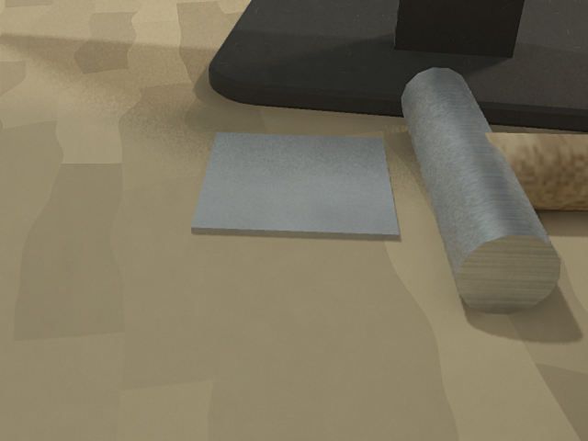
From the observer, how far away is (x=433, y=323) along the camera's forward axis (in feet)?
0.585

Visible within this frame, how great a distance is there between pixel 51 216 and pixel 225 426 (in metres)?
0.102

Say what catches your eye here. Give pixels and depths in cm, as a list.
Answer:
- tile (297,187): 22.9 cm

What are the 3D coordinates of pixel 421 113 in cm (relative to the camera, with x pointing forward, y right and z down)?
(23.7, 4.5, -3.8)

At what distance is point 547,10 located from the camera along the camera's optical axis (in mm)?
377

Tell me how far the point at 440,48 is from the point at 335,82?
64 mm

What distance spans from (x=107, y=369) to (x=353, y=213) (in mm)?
92

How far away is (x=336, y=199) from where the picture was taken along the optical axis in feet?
0.733

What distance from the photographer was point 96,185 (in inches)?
9.12

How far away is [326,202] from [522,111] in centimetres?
10.2

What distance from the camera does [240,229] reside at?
0.208 meters

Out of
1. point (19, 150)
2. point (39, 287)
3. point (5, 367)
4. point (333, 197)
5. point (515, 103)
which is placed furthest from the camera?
point (515, 103)

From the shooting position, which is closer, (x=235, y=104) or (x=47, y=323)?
(x=47, y=323)

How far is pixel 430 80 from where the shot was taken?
250 mm

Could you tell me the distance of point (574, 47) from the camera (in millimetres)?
328

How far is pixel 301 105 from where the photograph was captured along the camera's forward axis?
283mm

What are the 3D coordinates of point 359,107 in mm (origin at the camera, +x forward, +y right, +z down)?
(279, 27, -47)

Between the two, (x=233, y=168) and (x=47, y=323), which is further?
(x=233, y=168)
